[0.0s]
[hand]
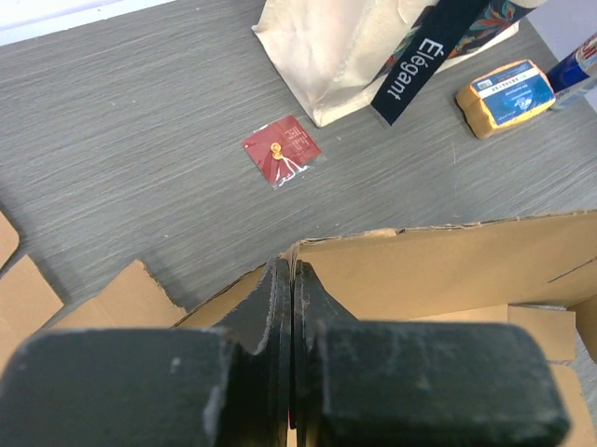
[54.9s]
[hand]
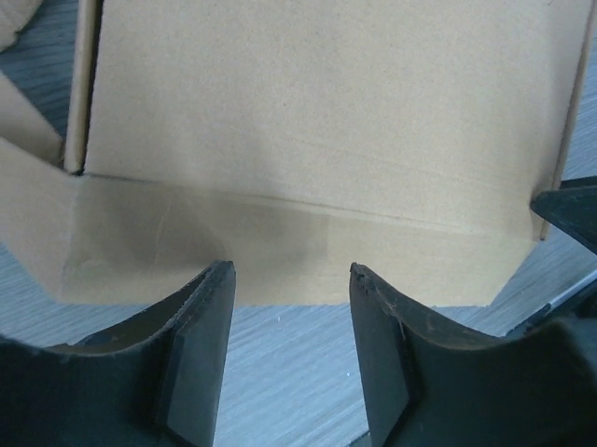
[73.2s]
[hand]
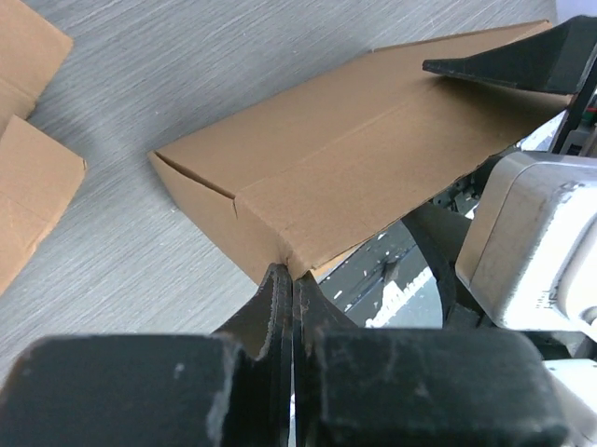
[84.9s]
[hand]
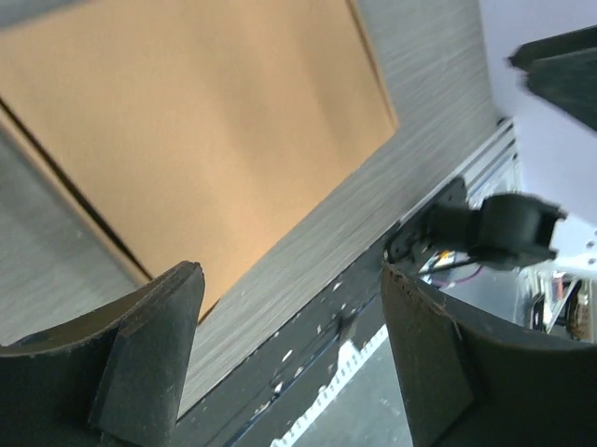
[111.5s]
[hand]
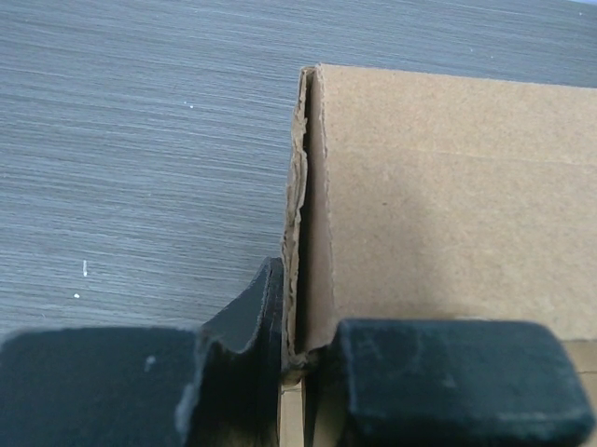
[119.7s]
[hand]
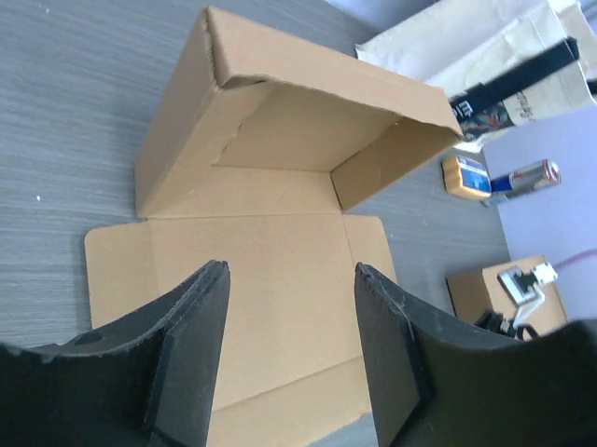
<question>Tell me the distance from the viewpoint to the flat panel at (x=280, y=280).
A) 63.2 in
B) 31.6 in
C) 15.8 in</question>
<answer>C</answer>
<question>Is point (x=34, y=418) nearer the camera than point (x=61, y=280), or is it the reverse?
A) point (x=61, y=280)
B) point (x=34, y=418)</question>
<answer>B</answer>
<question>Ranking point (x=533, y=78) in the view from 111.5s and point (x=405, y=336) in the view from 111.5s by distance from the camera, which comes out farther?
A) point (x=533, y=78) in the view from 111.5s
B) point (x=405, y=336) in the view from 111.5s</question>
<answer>A</answer>
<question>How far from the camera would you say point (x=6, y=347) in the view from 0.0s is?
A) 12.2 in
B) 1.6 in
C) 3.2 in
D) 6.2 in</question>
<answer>A</answer>
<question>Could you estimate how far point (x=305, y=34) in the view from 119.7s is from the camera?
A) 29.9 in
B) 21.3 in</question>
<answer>B</answer>
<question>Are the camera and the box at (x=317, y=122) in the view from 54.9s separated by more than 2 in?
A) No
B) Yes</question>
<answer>B</answer>
